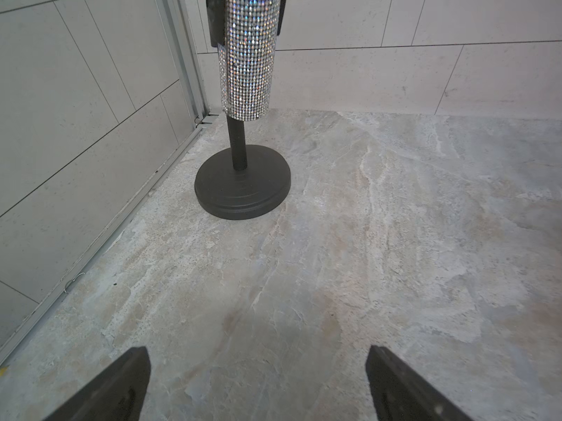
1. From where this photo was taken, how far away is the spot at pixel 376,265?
~20.0 cm
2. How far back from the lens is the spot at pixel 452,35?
~32.5 cm
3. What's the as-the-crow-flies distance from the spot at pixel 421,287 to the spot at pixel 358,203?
~9.1 cm
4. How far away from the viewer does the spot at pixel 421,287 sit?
~18.6 cm
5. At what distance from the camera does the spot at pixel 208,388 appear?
~14.2 cm
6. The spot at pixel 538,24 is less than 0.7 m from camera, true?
Yes
